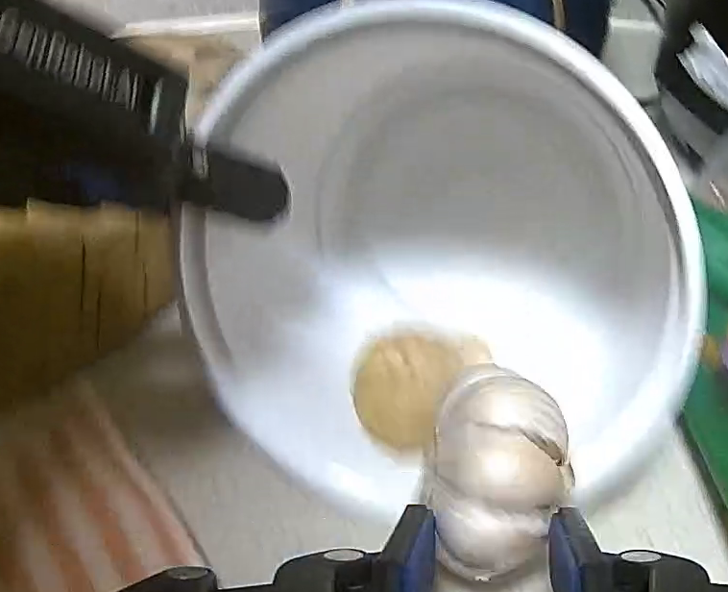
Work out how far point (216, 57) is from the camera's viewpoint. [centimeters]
46.0 cm

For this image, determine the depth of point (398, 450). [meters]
0.215 m

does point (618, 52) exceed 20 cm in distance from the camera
yes

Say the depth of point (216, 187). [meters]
0.165 m

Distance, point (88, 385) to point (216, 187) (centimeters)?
14.0 cm

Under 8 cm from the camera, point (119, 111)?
no

